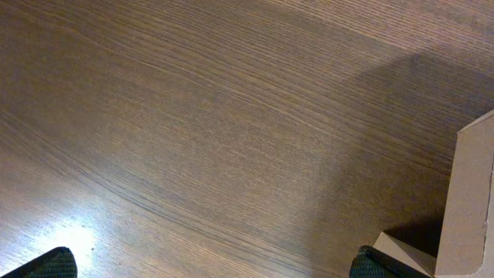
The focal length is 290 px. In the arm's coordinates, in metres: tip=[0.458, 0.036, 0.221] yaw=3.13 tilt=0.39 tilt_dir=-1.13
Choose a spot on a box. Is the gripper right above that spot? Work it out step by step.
Box: pixel (467, 267)
Going straight down, the gripper lands at: (254, 168)
Error right in the image ≈ 0.148 m
Error up in the image ≈ -0.044 m
Image right, in the arm's axes = (cos(yaw), sin(yaw)) = (cos(3.13), sin(3.13)) = (-1.000, 0.012)
Image up, in the arm's axes = (-sin(yaw), cos(yaw)) = (-0.012, -1.000)
Move = error right * image right + error up * image up = 0.148 * (-1.000, 0.012) + (-0.044) * (-0.012, -1.000) = (-0.147, 0.046) m
New position = tip + move = (0.458, 0.036) + (-0.147, 0.046) = (0.311, 0.082) m
Distance to move = sqrt((-0.147)^2 + 0.046^2) = 0.154 m
Lined up (within 0.02 m)? 0.154 >= 0.02, so no
